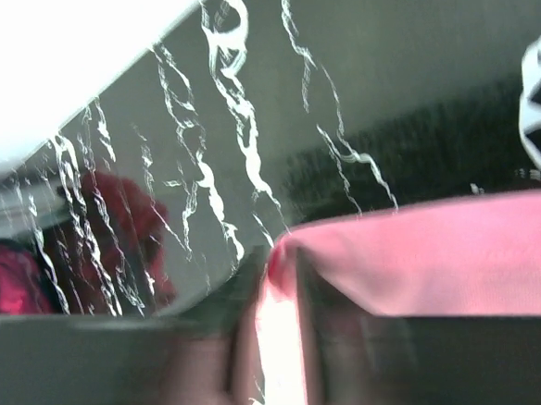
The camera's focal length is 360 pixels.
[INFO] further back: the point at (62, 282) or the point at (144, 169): The point at (62, 282).
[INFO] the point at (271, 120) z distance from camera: 5.9 in.
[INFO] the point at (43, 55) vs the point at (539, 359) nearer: The point at (539, 359).
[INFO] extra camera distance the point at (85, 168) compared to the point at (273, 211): 4.8 in.
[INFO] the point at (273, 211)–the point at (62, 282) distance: 12.6 in.
